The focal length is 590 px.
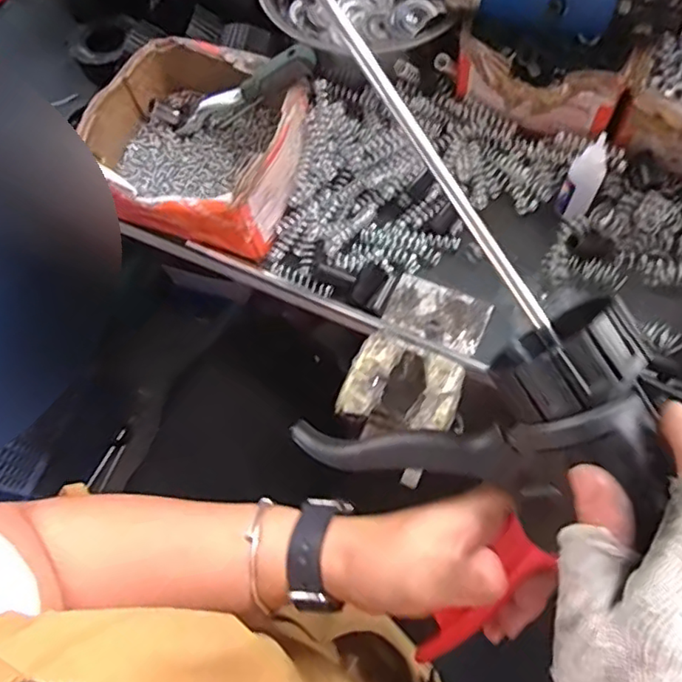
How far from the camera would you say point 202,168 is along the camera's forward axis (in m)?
0.509

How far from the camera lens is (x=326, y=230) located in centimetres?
46.8

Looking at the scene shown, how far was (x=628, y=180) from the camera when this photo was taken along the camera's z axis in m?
0.469

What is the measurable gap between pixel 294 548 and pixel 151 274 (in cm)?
72.7

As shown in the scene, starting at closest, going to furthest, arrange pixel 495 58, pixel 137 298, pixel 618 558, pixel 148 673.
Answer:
pixel 618 558 → pixel 148 673 → pixel 495 58 → pixel 137 298

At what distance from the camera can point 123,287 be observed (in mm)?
933

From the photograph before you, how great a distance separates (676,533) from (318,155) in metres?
0.375

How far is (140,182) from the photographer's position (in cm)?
49.0

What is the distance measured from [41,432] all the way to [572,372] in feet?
2.691

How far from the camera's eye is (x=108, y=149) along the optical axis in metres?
0.486

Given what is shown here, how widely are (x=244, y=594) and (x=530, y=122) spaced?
41.3cm

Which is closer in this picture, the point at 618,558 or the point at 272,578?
the point at 618,558

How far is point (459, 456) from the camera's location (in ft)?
0.965

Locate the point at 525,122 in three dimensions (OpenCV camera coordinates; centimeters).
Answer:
(15.3, -18.1, 48.2)

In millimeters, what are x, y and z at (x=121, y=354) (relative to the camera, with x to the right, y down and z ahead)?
(-363, 22, 985)

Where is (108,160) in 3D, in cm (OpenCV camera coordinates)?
(-19.0, -14.7, 48.5)

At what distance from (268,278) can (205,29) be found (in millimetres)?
230

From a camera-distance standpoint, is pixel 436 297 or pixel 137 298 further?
pixel 137 298

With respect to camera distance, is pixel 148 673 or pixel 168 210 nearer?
pixel 148 673

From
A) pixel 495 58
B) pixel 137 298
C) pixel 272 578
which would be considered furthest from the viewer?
pixel 137 298

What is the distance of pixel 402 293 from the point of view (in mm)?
458

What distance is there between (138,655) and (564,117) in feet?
1.524

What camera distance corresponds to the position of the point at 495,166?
48.9cm
